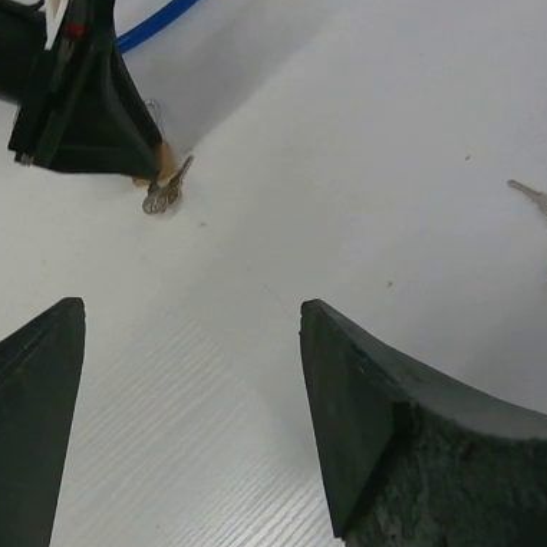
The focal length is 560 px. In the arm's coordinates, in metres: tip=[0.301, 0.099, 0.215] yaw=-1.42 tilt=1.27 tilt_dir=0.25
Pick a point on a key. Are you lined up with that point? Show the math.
Key: at (162, 197)
Going straight down, the gripper lands at: (299, 400)
Error right in the image ≈ -0.087 m
Error up in the image ≈ 0.144 m
Image right, in the arm's axes = (cos(yaw), sin(yaw)) = (cos(-1.42), sin(-1.42)) = (0.150, -0.989)
Image up, in the arm's axes = (-sin(yaw), cos(yaw)) = (0.989, 0.150)
Move = error right × image right + error up × image up = -0.087 × (0.150, -0.989) + 0.144 × (0.989, 0.150) = (0.129, 0.108) m
Goal = tip + move = (0.301, 0.099) + (0.129, 0.108) = (0.430, 0.207) m
Distance to move = √(0.129² + 0.108²) = 0.168 m
Lined up (within 0.02 m)? 0.168 ≥ 0.02, so no
